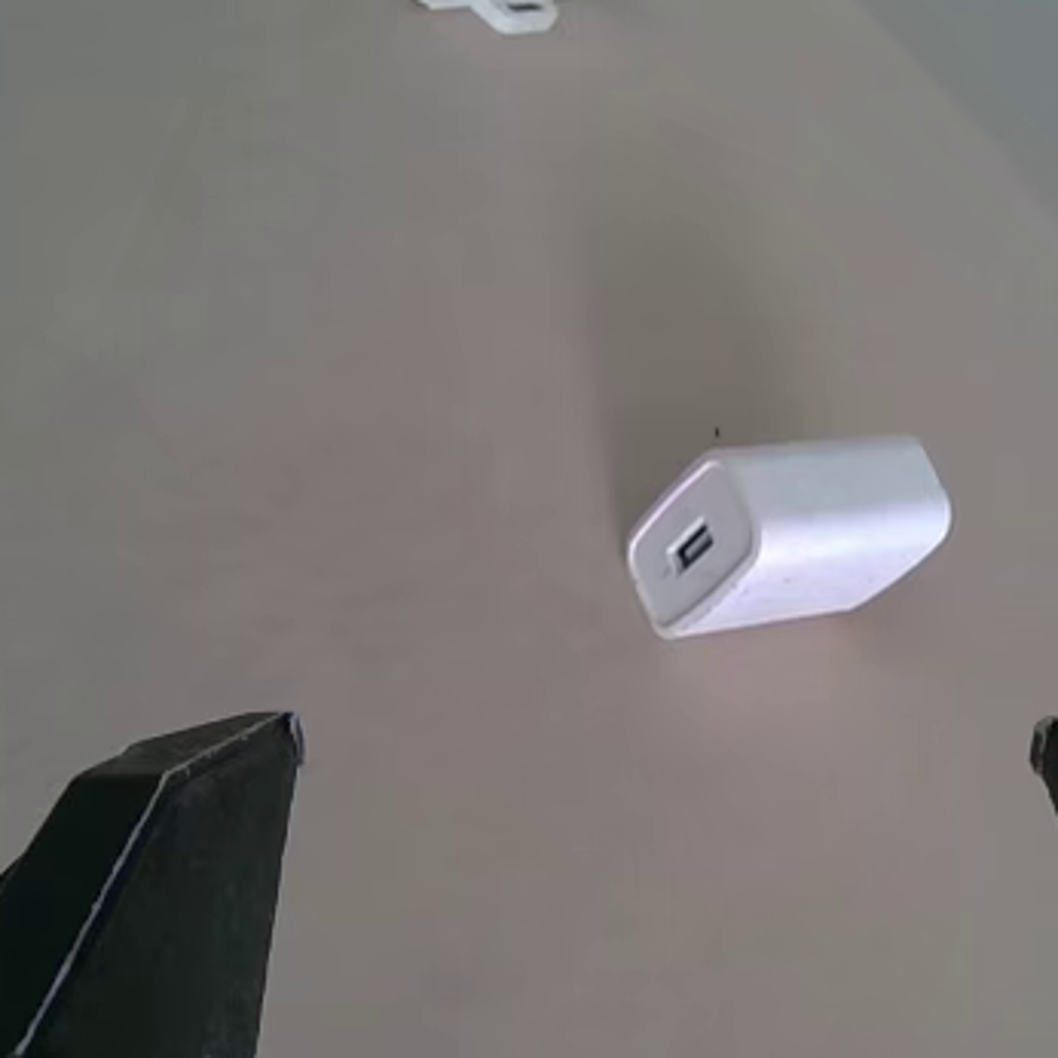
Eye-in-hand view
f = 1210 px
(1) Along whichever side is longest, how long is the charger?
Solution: ~6.1 cm
